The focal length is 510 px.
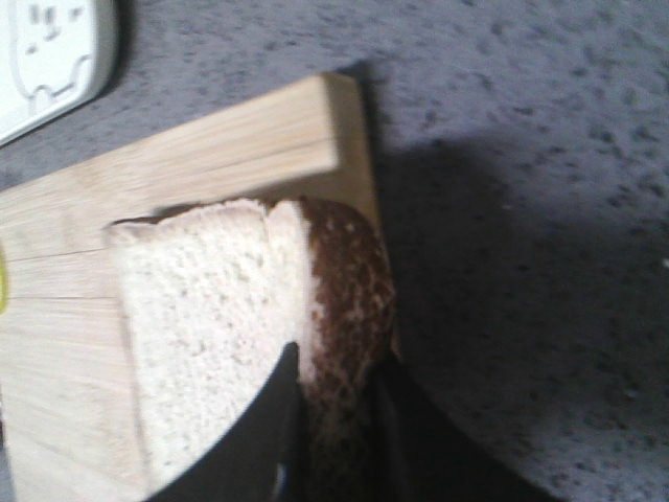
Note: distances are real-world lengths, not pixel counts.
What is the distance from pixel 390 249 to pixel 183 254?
6.7 centimetres

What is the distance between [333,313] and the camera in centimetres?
9.1

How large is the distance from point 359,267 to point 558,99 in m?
0.068

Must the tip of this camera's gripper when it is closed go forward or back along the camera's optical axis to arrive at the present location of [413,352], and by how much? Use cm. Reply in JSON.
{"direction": "forward", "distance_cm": 3.7}

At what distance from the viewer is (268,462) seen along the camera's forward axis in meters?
0.069

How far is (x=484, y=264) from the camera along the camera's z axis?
13.7 centimetres

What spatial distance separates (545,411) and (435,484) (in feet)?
0.273

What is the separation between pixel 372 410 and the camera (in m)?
0.091

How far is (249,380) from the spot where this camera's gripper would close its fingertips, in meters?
0.045

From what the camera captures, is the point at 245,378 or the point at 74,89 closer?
the point at 245,378

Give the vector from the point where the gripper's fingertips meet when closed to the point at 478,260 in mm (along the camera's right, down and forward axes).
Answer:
(36, -26, 22)

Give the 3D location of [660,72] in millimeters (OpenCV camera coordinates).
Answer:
(70, -35, 110)

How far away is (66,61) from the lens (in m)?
0.267

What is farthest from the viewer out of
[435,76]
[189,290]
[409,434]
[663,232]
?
[189,290]

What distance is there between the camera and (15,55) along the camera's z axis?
0.311 m

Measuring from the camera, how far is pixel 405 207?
150 mm

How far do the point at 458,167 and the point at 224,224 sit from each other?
6.8 cm

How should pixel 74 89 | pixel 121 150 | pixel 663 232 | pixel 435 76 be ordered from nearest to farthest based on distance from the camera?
pixel 663 232 < pixel 435 76 < pixel 121 150 < pixel 74 89

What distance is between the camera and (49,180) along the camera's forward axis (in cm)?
26.5

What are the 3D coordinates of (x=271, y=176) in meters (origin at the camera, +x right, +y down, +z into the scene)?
(-0.019, -0.020, 0.163)

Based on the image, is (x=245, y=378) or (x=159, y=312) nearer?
(x=245, y=378)

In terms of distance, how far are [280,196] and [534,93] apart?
0.253 ft

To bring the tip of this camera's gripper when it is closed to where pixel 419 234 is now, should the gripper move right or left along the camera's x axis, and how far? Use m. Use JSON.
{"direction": "right", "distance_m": 0.022}

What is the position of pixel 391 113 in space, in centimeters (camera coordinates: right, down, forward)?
(1.8, -3.7, 15.0)

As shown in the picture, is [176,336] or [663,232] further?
[176,336]

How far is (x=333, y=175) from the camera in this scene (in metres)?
0.145

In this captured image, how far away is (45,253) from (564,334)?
26.1 centimetres
